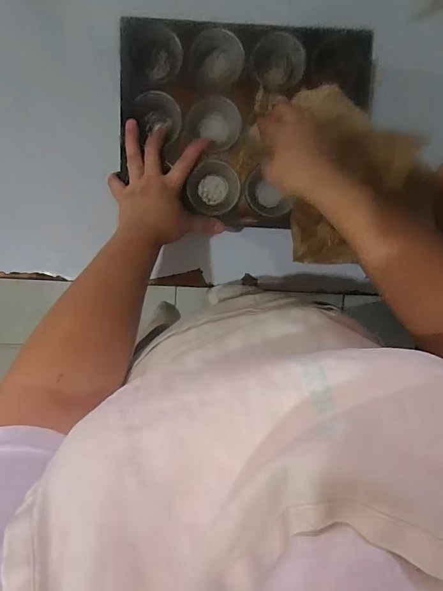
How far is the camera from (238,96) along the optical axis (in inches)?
21.22

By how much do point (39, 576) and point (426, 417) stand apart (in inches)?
6.73

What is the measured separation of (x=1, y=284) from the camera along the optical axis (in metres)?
1.258

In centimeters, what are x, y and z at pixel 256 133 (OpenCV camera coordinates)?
(4.7, -22.1, 53.4)

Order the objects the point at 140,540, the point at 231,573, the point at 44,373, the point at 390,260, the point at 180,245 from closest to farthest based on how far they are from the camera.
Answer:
the point at 231,573, the point at 140,540, the point at 44,373, the point at 390,260, the point at 180,245

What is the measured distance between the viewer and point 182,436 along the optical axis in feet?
0.638

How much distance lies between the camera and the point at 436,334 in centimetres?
34.7

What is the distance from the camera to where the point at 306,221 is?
0.537 m

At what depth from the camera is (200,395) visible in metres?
0.216

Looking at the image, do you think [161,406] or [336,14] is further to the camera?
[336,14]

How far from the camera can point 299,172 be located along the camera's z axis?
485 millimetres

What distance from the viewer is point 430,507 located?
151 mm

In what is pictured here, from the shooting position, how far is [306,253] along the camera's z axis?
0.545 metres

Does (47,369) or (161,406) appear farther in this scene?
(47,369)

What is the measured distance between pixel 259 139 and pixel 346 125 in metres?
0.115

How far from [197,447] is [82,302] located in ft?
0.713

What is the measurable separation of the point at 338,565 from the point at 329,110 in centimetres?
50.7

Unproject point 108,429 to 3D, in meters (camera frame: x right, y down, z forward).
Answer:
(-0.058, 0.069, 0.201)

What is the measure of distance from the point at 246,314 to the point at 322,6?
605mm

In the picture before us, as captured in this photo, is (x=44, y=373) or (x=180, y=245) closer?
(x=44, y=373)

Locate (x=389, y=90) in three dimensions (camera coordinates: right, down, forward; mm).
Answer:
(301, -367, 702)

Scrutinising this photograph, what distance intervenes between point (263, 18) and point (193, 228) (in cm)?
42.6

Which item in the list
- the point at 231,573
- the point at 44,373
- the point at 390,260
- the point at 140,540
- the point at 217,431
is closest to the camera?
the point at 231,573
